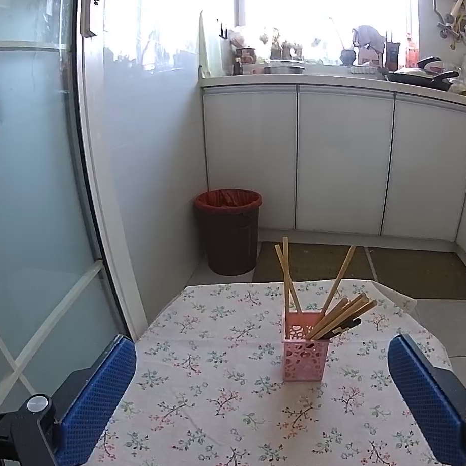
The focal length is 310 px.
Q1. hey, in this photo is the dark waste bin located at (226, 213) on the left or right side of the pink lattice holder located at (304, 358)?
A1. Left

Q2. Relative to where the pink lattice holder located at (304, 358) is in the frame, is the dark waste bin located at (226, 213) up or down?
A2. Up

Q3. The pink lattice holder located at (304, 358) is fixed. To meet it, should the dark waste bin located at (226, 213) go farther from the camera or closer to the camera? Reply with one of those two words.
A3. Closer

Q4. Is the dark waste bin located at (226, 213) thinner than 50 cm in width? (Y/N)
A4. Y

